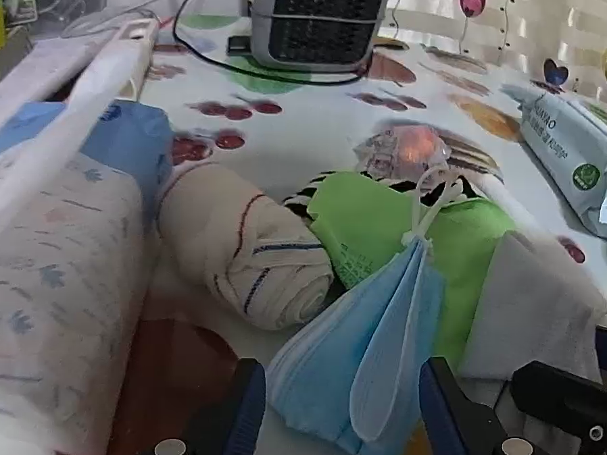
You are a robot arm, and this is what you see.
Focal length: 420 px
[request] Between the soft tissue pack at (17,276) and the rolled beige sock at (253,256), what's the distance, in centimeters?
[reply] approx 8.1cm
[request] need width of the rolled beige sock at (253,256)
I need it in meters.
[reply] Close to 0.044m.
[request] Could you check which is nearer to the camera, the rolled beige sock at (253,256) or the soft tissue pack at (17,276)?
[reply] The soft tissue pack is closest.
